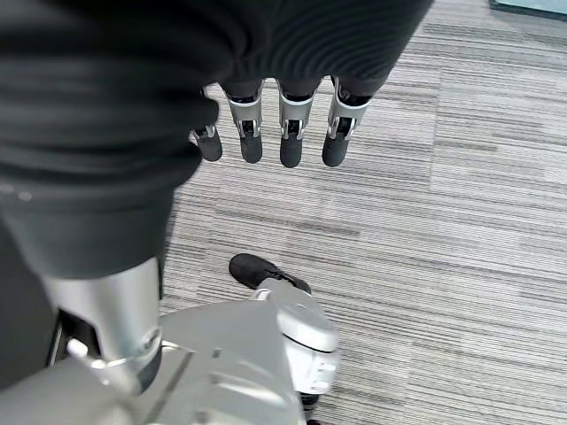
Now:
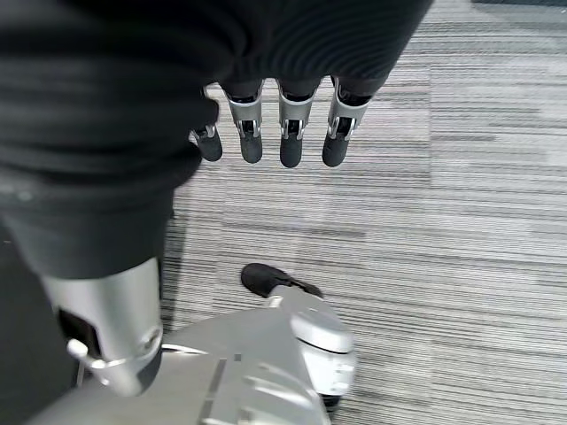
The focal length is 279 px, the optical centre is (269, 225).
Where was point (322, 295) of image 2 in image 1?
[310, 290]
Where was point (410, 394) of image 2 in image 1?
[385, 393]
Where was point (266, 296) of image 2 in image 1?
[253, 287]
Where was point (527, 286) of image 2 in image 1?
[510, 297]
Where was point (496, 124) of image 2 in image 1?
[500, 135]
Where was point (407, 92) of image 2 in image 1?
[415, 93]
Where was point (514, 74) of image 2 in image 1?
[522, 86]
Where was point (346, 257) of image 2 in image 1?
[338, 254]
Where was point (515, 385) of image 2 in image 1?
[486, 391]
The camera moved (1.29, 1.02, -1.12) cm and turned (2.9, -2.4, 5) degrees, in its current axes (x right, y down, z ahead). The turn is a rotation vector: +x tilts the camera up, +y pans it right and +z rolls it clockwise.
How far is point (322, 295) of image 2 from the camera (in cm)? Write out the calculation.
Same point in image 1: (310, 290)
Lens distortion: small
Corrected for the turn = (310, 290) rotated by (-2.9, 2.4, -5) degrees = (329, 301)
Parallax in x = 329 - 322 = 7 px, too small to triangulate
Estimated depth ~ 58.1 cm
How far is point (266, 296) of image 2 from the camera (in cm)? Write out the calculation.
Same point in image 1: (253, 287)
Lens distortion: small
Corrected for the turn = (253, 287) rotated by (-2.9, 2.4, -5) degrees = (271, 303)
Parallax in y = 303 - 296 = 7 px, too small to triangulate
Estimated depth ~ 58.1 cm
